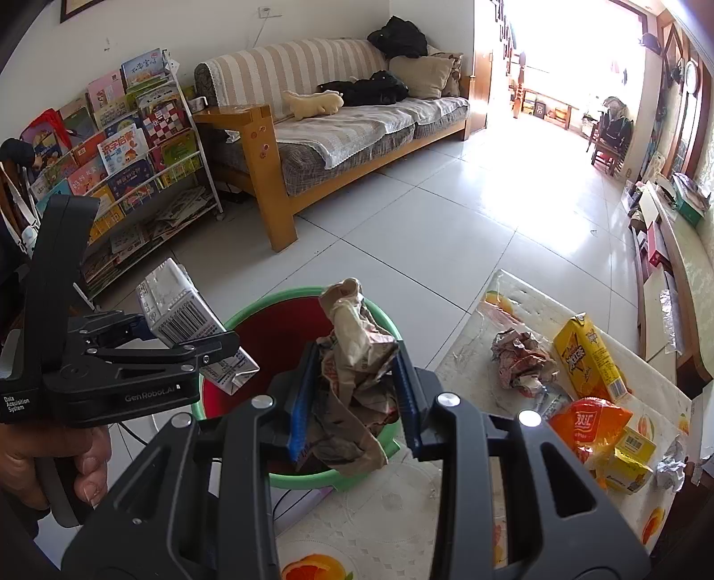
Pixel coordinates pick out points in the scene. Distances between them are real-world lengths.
* **the point at (491, 197) → the point at (372, 462) length:** 157.3 cm
* **the point at (546, 93) distance to camera:** 280.6 cm
* **the point at (491, 197) z distance from camera:** 136.5 cm
* **the point at (372, 462) depth estimate:** 9.9 cm
* **camera-to-point at (467, 437) distance:** 5.7 cm
